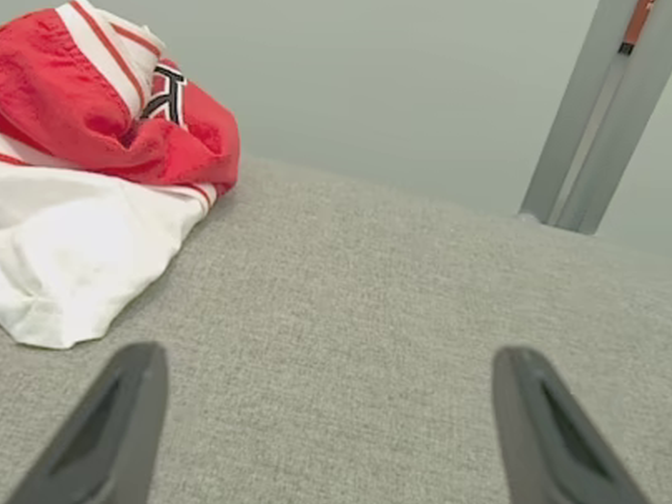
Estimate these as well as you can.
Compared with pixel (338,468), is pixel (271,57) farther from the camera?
Yes
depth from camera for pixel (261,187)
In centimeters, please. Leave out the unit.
44.1
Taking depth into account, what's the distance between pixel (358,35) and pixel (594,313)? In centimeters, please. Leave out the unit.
43.9
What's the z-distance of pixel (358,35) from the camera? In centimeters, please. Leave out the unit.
75.4
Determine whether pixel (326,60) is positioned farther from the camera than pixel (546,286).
Yes
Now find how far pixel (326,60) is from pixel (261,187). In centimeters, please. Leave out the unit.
35.7
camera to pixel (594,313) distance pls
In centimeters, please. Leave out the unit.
39.1
